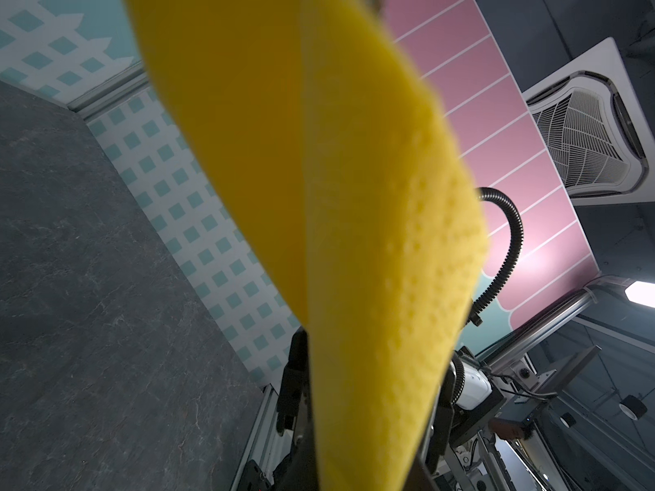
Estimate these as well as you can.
What's the distance from my viewpoint to the spot at <260, 395>? Roughly is fine.
about 66 cm
What's the distance from my viewpoint to the spot at <159, 407>? Roughly is fine.
about 43 cm
What's the distance from my viewpoint to the spot at <184, 272>? Roughly is fine.
about 71 cm
What's the distance from my viewpoint to the spot at <276, 324>? Roughly is fine.
about 71 cm
What's the distance from my viewpoint to the spot at <32, 153>? Roughly is fine.
about 47 cm
What's the distance from my viewpoint to the spot at <613, 88>? Roughly is fine.
about 133 cm
How far does the spot at <494, 318> lie from the point of view of this shot? Roughly is fine.
about 71 cm
